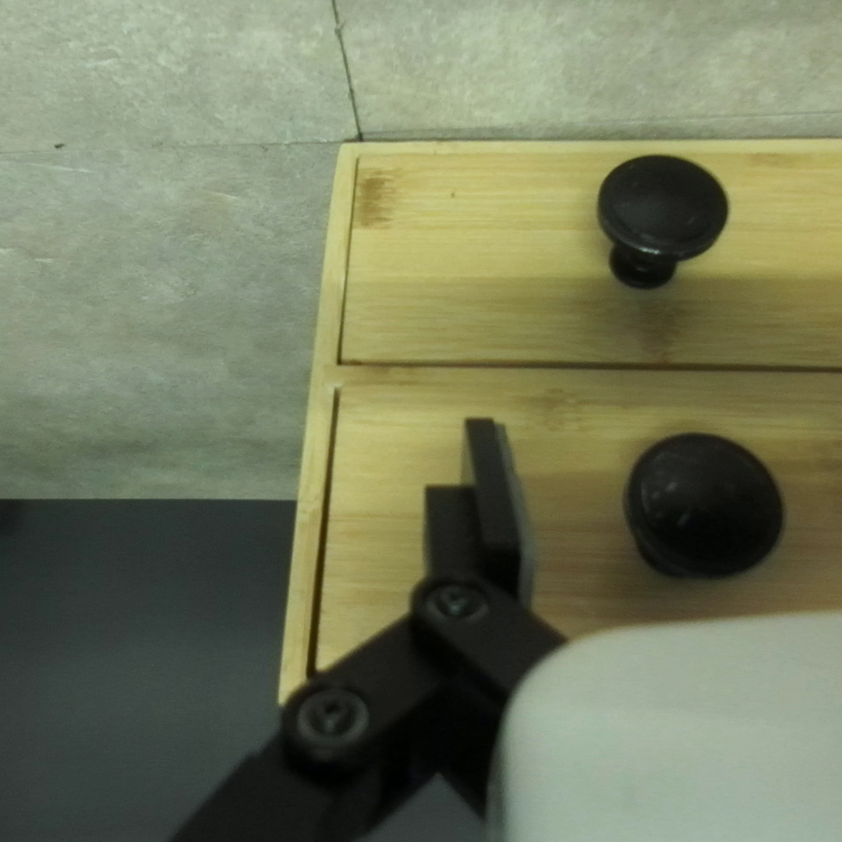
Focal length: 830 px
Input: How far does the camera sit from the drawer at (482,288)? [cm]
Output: The distance from the camera to the drawer at (482,288) is 21.7 cm.
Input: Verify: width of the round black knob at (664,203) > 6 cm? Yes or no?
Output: no
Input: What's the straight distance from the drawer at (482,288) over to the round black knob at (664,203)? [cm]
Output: Measured in 3D, the distance from the drawer at (482,288) to the round black knob at (664,203) is 4.9 cm.
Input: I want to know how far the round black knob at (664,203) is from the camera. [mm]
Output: The distance from the camera to the round black knob at (664,203) is 198 mm.
